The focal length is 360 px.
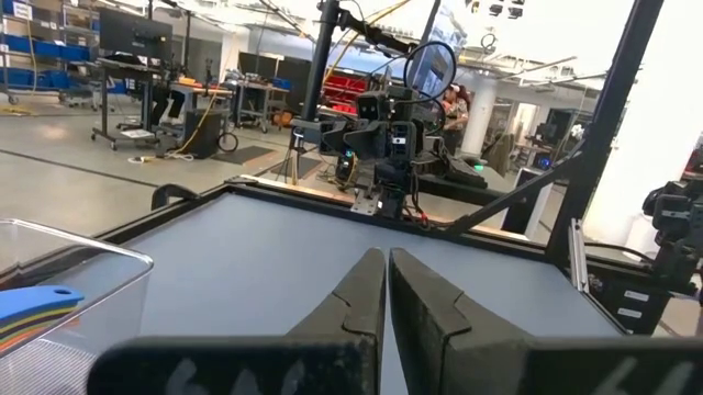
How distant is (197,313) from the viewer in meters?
0.378

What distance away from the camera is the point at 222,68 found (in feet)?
16.117

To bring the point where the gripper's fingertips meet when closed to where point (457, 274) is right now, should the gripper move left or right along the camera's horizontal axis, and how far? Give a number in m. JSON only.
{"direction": "right", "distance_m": 0.163}

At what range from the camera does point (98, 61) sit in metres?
3.549

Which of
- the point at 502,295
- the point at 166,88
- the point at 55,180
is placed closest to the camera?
the point at 502,295

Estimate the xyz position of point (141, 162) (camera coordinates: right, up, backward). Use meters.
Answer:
(-2.171, 0.385, -3.592)

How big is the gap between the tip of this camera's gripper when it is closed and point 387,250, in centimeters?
53.1

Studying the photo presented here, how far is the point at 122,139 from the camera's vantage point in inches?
156.18

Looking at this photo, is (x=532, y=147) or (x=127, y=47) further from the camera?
(x=532, y=147)

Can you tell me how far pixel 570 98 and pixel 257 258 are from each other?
4.644m

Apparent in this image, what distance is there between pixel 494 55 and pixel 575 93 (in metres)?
1.022

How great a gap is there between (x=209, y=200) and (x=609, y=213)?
4.006 m

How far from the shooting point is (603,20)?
3.775 m

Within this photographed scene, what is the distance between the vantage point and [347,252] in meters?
0.599

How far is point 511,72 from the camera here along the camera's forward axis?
4138 millimetres

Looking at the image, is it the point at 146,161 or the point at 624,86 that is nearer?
the point at 624,86

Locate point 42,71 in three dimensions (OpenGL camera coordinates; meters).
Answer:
(-4.127, 1.706, -4.651)

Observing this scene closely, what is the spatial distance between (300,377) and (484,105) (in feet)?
15.155

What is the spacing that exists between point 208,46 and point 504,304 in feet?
17.761

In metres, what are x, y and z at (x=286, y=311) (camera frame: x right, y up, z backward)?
(-0.079, -0.128, -0.412)

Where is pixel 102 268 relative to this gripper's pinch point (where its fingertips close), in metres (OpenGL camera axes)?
(-0.223, -0.038, -0.188)

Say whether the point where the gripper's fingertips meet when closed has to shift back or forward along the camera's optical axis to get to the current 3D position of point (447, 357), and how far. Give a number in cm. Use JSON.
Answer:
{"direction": "back", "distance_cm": 5.3}

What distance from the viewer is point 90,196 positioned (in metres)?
2.617

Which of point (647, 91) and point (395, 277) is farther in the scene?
point (647, 91)

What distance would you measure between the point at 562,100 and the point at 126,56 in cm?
485.3

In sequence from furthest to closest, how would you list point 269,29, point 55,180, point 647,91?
point 269,29
point 647,91
point 55,180

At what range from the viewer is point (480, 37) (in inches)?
163.05
